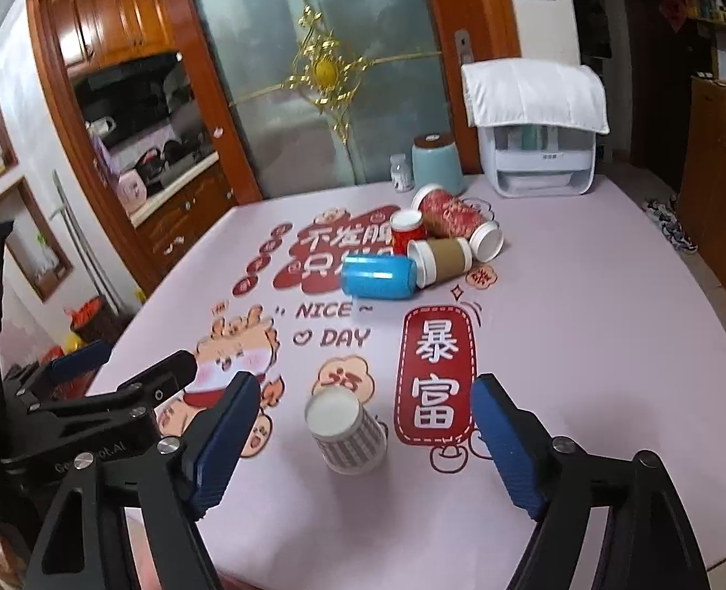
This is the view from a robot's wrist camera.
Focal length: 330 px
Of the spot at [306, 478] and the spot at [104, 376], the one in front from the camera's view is the spot at [306, 478].
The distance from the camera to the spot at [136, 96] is 161 cm.
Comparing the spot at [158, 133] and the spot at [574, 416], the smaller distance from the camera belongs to the spot at [574, 416].
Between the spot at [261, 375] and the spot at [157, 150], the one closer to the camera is the spot at [261, 375].
